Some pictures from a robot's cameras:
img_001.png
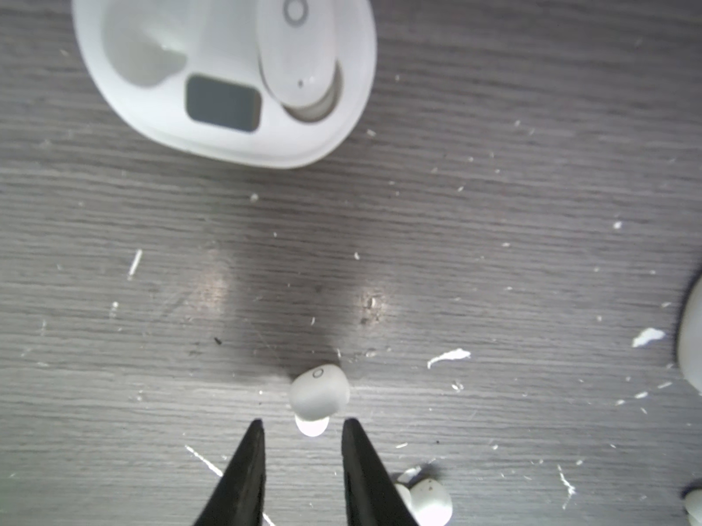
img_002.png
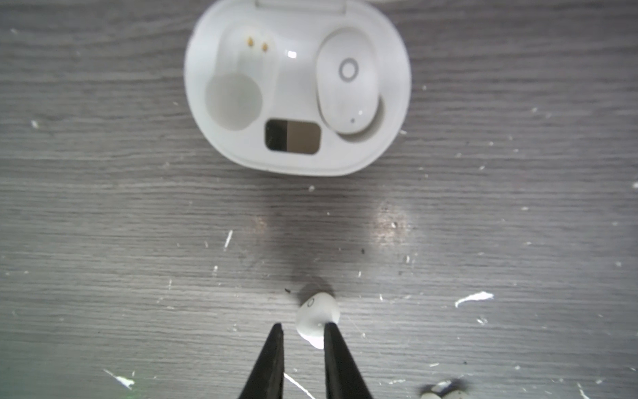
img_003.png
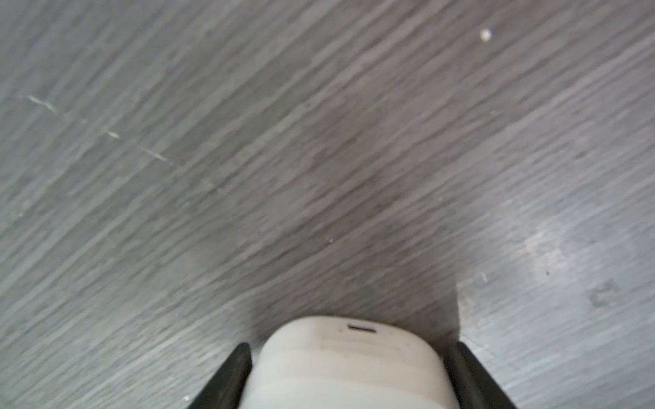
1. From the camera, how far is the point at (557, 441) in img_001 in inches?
5.6
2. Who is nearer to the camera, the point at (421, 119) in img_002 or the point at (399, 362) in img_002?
point at (421, 119) in img_002
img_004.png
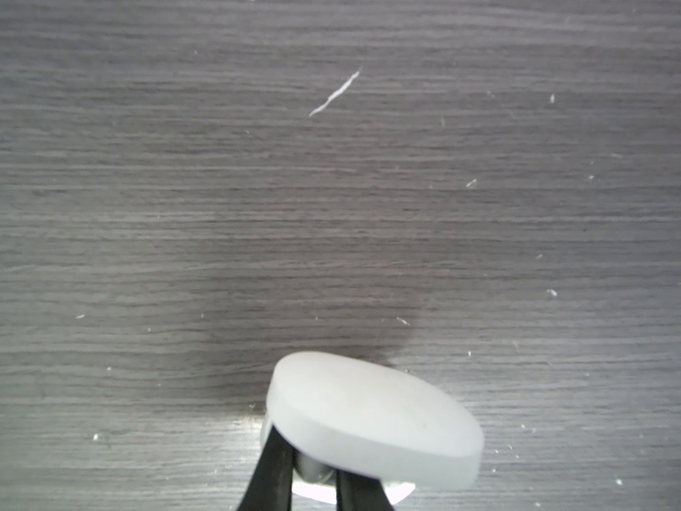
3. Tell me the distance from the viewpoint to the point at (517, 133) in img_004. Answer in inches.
4.6
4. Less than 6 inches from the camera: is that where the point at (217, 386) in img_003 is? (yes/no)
yes
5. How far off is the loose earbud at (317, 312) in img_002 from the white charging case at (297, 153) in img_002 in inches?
2.7
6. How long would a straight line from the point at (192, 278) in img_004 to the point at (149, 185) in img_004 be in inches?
1.5
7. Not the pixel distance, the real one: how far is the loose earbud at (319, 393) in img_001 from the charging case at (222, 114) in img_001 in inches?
3.4
